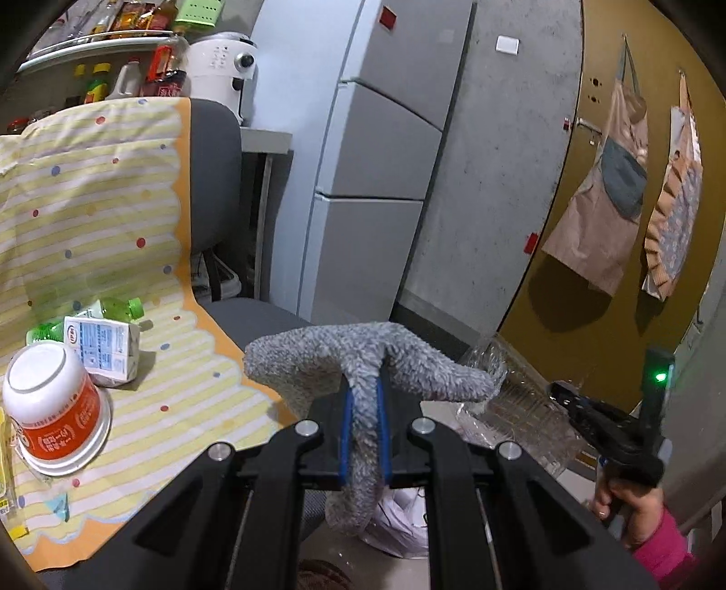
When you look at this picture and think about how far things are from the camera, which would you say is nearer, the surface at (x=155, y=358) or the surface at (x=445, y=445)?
The surface at (x=445, y=445)
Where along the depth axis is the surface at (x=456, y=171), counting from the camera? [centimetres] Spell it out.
Ninety-two centimetres
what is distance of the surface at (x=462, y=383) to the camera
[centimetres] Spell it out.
Twelve centimetres
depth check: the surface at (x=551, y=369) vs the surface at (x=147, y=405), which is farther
The surface at (x=551, y=369)
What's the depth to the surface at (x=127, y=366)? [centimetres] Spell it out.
Twenty-two centimetres
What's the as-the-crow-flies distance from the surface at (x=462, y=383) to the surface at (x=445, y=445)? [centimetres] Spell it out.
Six centimetres
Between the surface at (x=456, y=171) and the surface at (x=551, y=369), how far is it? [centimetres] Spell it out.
Eighty-three centimetres
